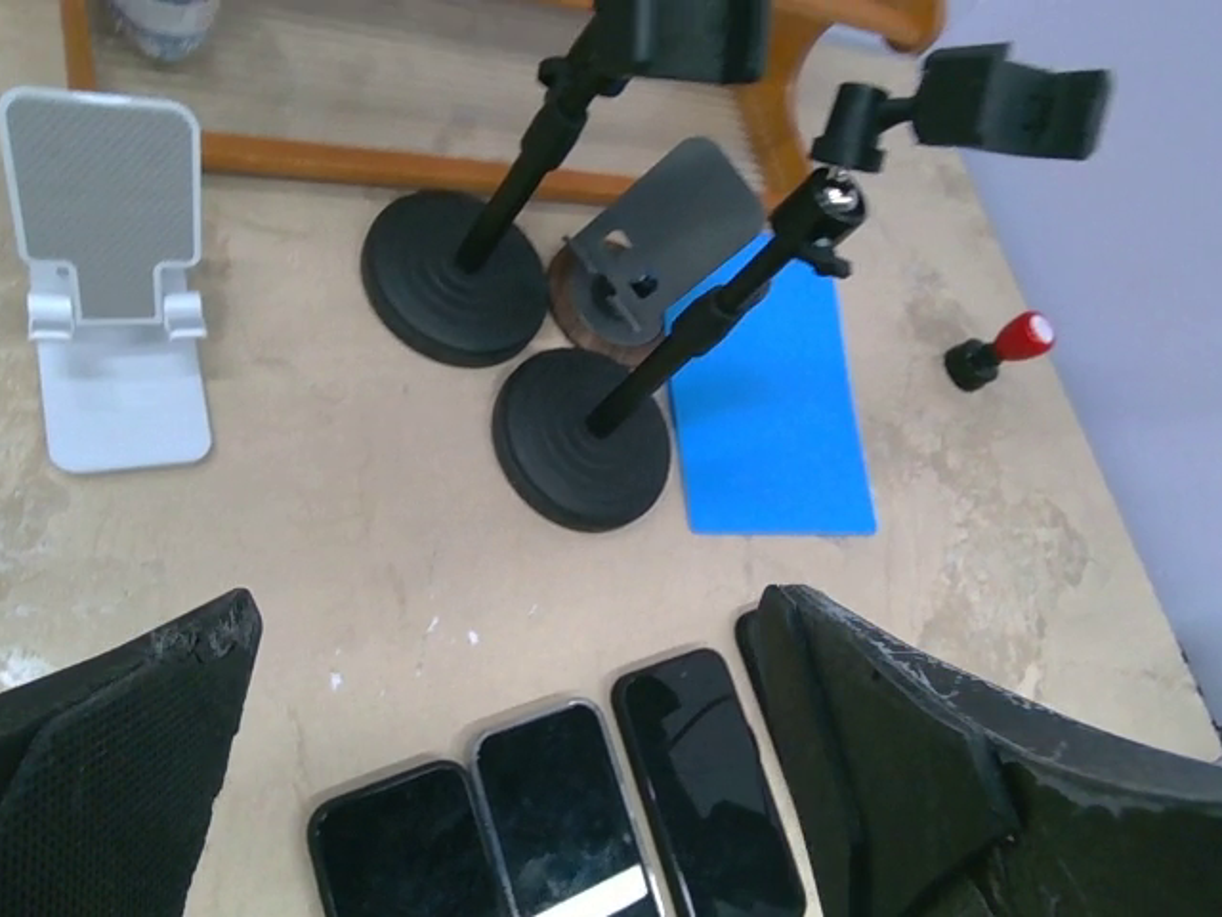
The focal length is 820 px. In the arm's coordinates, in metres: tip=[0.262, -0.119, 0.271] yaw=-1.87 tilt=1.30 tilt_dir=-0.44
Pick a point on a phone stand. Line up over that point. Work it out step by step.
Phone stand: pixel (100, 151)
Going straight down, the gripper lands at: (291, 747)
Error right in the picture ≈ -0.113 m
Error up in the picture ≈ 0.189 m
Picture right, in the arm's axes = (cos(yaw), sin(yaw)) = (cos(-1.87), sin(-1.87)) = (-0.295, -0.956)
Picture up, in the arm's axes = (-sin(yaw), cos(yaw)) = (0.956, -0.295)
Move = error right · picture right + error up · picture up = -0.113 · (-0.295, -0.956) + 0.189 · (0.956, -0.295) = (0.214, 0.052) m
New position = tip + move = (0.262, -0.119) + (0.214, 0.052) = (0.476, -0.067) m
Distance to move = √(0.214² + 0.052²) = 0.220 m
Lined up already (within 0.02 m)? 0.220 ≥ 0.02, so no
